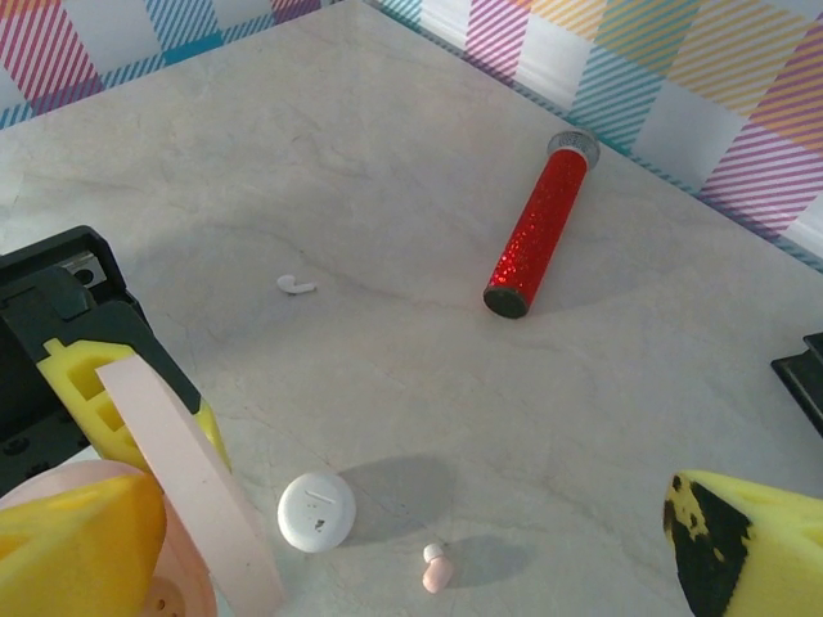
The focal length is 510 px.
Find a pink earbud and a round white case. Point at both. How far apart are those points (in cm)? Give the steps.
Pink earbud: at (436, 568), depth ≈ 30.8 cm
Round white case: at (316, 510), depth ≈ 31.6 cm
Gap across the image ≈ 8.1 cm
Depth gap = 31.6 - 30.8 = 0.8 cm
Distance = √(gap across the image² + depth gap²) = √(8.1² + 0.8²) = 8.1 cm
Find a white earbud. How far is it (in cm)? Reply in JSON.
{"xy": [292, 287], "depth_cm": 43.4}
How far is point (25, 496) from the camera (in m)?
0.100
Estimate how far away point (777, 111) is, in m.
0.445
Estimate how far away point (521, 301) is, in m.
0.403
